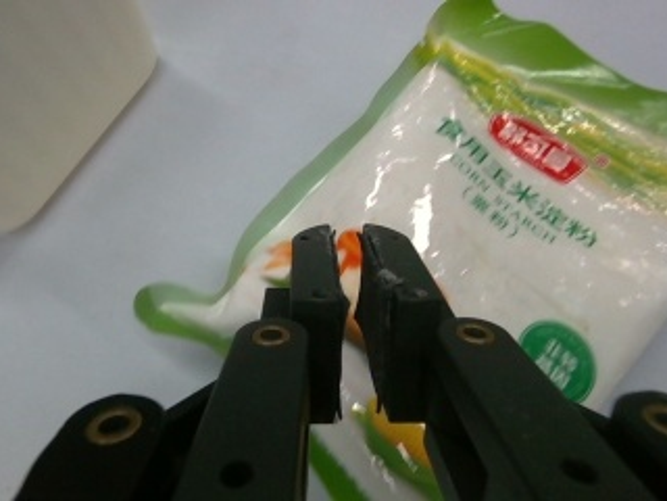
- Guess how far the green starch bag at (507,220) is from the lens. Answer in centimetres. No need to be exact. Answer in JSON.
- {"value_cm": 18}
- Is pixel (138,188) more than 10 cm from where the picture was taken? Answer in JSON.
- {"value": true}
- hey which is further back, pixel (524,130) or pixel (624,36)
Answer in JSON.
- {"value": "pixel (624,36)"}
- What's the z-distance of pixel (378,107) from the camera? Answer in centimetres. No need to be exact. Answer in JSON.
- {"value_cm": 21}
- Could you estimate how far pixel (182,287) is from the camera? Answer in centimetres. No need to be exact. Answer in JSON.
- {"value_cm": 19}
- Depth reading at pixel (155,249)? Answer in centimetres. No need to be exact. Answer in JSON.
- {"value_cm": 20}
- Need depth of pixel (655,111) from the camera. Answer in centimetres. No need to be exact. Answer in JSON.
- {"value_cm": 20}
